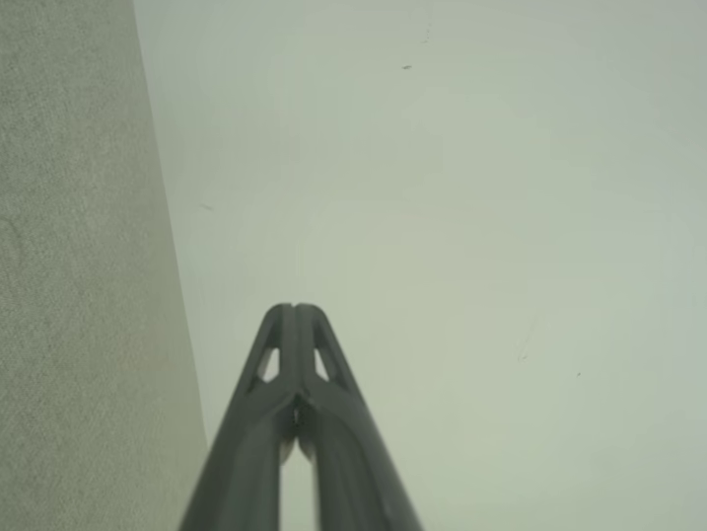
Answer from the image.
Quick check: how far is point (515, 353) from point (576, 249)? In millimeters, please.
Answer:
147
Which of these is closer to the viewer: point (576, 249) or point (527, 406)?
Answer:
point (576, 249)
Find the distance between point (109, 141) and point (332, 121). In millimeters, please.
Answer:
257
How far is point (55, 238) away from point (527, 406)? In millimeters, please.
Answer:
609
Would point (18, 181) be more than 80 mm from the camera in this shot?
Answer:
yes
